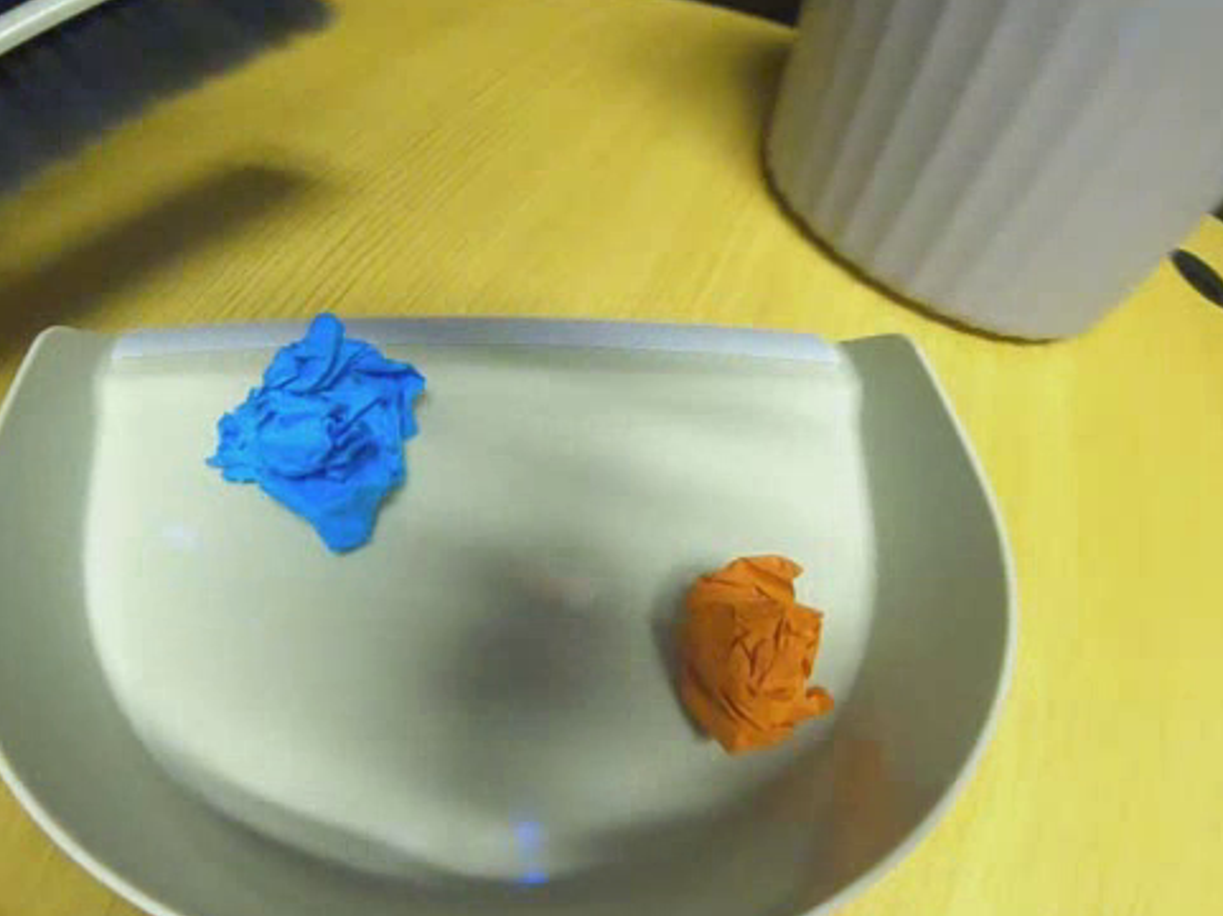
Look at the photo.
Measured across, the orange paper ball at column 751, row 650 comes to 2.9 centimeters.
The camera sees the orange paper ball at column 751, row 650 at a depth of 15.1 centimeters.
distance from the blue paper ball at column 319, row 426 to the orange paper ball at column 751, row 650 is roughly 10.0 centimeters
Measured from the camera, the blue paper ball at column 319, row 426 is 16.0 centimeters away.
